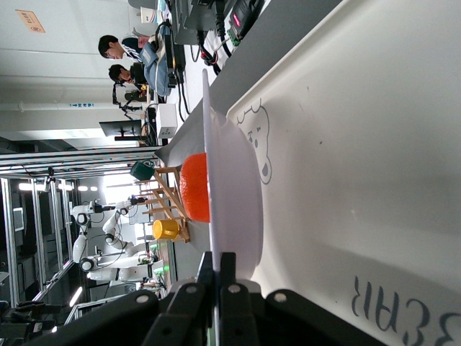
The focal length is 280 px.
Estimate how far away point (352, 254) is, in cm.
20.0
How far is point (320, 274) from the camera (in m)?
0.240
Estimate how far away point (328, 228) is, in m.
0.224
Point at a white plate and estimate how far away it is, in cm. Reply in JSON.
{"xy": [234, 182], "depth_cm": 18.0}
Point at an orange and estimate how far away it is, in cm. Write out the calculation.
Position in the image: (192, 179)
Endpoints: (191, 155), (195, 219)
Size in the image = √((195 - 191)² + (219 - 155)²) = 64 px
Physical size ≈ 5.9 cm
Depth = focal length · physical size / size in the image = 280 · 5.9 / 64 = 25.8 cm
